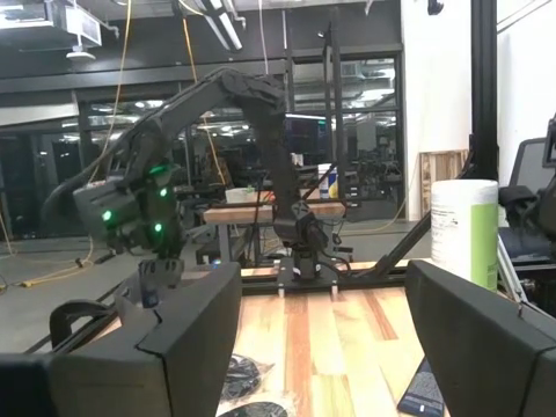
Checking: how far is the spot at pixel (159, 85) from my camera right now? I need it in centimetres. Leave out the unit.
425

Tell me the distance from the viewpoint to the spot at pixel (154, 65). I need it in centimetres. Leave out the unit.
423

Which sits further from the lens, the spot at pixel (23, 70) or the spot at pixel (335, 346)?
spot at pixel (23, 70)

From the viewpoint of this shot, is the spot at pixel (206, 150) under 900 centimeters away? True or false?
true

